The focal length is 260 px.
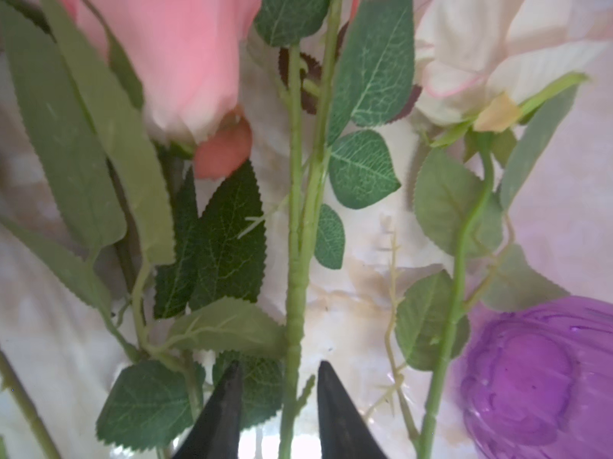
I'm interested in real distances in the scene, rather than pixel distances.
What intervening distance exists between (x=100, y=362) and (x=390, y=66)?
0.515ft

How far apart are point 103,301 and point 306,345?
9.0cm

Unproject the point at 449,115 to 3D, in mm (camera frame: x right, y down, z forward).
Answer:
(65, -49, 127)

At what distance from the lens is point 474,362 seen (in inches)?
5.87

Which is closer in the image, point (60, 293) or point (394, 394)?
point (60, 293)

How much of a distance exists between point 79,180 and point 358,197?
0.103 m

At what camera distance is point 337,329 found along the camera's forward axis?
0.134 meters

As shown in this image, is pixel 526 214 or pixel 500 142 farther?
pixel 526 214

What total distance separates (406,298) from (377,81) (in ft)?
0.305

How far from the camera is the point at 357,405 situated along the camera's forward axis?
138 mm

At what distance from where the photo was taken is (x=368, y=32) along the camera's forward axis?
0.085 metres

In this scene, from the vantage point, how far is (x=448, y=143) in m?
0.135

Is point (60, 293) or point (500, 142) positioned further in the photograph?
point (500, 142)

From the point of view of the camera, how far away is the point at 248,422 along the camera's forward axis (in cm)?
10.0

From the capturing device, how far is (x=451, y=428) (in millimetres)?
156

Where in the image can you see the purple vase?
(557,377)

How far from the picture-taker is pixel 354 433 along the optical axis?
0.065 meters

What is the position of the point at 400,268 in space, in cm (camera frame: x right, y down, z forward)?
(5.0, 2.0, 14.6)
